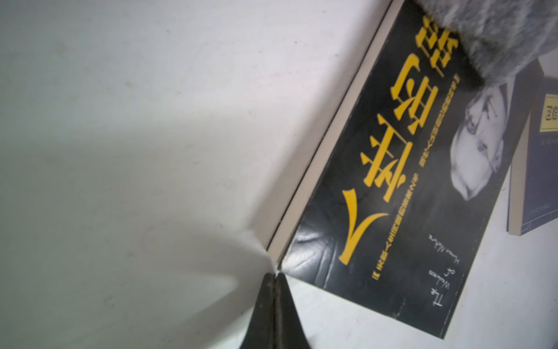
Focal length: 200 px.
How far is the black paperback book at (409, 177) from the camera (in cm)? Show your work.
Actual size ≈ 15.7 cm
Edge pixels: (357, 303), (463, 50)
Size in the image = √((463 - 357)² + (303 - 50)²) = 274 px
Distance = focal length · actual size / size in the image = 200 · 15.7 / 274 = 11.5 cm
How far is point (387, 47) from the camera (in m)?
0.10
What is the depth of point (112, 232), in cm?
7.3
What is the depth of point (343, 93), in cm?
10.3
